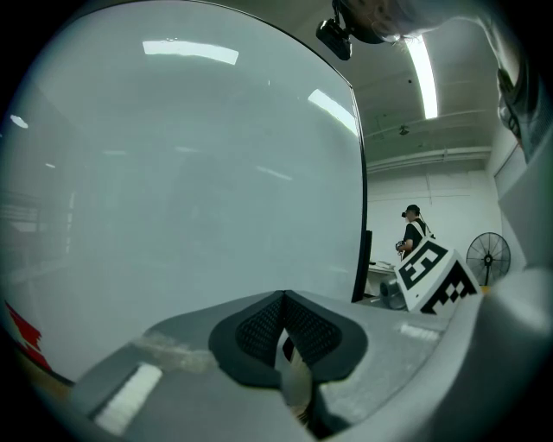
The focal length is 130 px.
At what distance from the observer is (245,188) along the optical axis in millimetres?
136

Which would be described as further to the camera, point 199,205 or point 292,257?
point 292,257

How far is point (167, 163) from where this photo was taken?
95 millimetres

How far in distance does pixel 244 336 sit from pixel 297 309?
0.132 ft

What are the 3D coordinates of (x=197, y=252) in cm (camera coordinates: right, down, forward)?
(-7.8, 2.9, 11.2)

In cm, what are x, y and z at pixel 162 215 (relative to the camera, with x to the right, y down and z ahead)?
(-10.5, -0.6, 9.5)

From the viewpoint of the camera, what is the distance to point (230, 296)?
13.6cm

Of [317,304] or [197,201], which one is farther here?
[197,201]

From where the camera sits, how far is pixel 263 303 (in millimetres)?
81

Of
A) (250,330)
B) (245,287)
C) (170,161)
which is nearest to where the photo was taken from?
(250,330)

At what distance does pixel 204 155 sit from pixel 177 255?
10.0cm

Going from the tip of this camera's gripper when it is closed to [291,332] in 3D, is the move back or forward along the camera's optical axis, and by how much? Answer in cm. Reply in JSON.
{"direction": "back", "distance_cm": 2.4}

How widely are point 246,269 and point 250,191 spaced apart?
8.8 cm

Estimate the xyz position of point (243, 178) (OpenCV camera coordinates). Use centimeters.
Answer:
(-3.8, -4.7, 13.4)

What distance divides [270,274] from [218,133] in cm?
17.3

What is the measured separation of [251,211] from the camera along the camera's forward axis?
13.9 centimetres

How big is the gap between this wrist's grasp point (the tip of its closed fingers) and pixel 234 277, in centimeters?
6.1

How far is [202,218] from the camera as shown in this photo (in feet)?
0.376

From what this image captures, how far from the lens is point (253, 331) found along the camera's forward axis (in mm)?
63

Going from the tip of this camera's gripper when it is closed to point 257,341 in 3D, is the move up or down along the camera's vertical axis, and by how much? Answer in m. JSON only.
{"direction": "down", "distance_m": 0.022}

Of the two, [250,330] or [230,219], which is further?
[230,219]

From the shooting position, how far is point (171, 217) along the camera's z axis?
0.327 ft

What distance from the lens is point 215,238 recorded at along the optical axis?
121 millimetres

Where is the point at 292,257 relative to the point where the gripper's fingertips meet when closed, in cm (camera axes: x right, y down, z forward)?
(1.1, -0.6, 5.9)

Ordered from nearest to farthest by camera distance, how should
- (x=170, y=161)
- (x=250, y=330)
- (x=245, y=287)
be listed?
(x=250, y=330), (x=170, y=161), (x=245, y=287)

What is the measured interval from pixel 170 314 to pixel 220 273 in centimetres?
7.5
